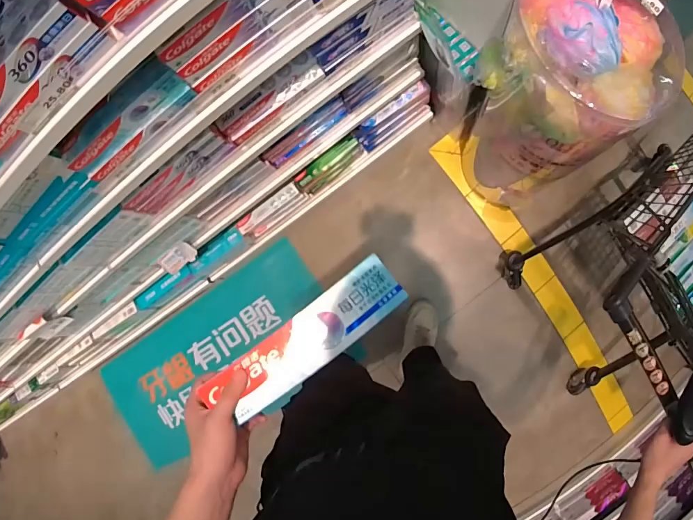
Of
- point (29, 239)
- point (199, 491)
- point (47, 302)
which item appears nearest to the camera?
point (199, 491)

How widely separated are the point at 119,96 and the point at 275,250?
1.010 meters

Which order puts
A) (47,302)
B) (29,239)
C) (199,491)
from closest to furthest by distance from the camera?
(199,491)
(29,239)
(47,302)

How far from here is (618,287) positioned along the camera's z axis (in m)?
0.499

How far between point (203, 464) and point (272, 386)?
104 millimetres

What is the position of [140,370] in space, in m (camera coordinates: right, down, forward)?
(-0.800, 0.468, 1.540)

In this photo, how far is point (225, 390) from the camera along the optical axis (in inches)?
15.35

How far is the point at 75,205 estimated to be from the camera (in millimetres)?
620

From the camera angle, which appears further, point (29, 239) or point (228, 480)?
point (29, 239)

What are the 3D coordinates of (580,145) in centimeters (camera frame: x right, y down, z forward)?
(40.9, -17.5, 63.5)

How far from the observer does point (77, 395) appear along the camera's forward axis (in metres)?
1.577

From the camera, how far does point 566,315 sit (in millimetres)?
1339

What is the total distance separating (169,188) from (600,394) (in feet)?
4.840

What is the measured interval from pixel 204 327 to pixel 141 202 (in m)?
0.889

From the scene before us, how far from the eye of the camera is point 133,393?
157.7 centimetres

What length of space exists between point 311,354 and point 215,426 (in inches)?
4.60

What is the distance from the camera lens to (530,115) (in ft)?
2.125

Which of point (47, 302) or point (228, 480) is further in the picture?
point (47, 302)

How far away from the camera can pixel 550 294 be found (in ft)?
4.414

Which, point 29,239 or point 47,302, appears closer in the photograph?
point 29,239

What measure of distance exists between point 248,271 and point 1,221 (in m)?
1.021

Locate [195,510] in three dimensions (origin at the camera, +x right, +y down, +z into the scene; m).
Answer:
(-0.130, 0.248, 0.345)

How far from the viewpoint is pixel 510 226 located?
4.507 feet
